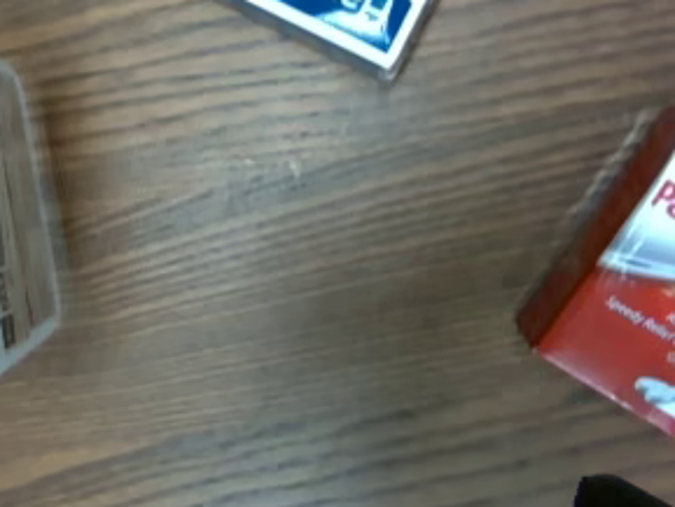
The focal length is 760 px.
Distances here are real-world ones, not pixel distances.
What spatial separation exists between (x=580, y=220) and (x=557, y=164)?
0.067 feet

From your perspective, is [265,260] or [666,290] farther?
[265,260]

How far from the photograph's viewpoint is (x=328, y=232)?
0.902ft

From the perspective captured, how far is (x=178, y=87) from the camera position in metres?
0.269

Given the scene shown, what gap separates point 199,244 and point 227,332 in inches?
1.37

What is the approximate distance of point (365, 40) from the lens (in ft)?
0.749

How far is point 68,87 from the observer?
0.269 m

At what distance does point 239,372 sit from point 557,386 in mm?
111

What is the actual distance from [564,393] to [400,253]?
0.243ft

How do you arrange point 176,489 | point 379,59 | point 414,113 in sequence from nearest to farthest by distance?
point 379,59 → point 414,113 → point 176,489

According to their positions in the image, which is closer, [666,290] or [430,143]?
[666,290]

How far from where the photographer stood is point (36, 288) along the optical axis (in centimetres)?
24.4

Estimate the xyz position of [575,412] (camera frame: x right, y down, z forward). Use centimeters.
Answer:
(8.0, 5.5, 28.2)

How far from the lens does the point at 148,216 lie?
276 mm

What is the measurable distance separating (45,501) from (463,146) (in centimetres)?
21.2

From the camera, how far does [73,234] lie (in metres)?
0.277

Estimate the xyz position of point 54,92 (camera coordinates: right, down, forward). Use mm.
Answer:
(-105, -61, 270)

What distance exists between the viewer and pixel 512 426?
0.929ft

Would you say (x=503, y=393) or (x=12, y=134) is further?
(x=503, y=393)

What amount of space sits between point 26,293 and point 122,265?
53 mm

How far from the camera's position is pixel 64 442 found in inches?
11.39

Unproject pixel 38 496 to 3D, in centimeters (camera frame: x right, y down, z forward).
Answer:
(-12.1, 9.9, 29.3)

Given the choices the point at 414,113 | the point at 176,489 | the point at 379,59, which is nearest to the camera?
the point at 379,59
